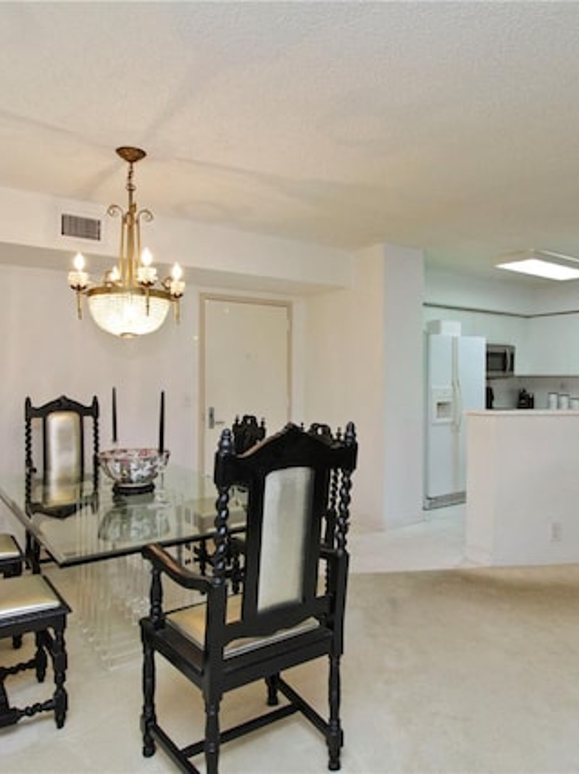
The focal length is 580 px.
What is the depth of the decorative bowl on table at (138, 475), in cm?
308.4
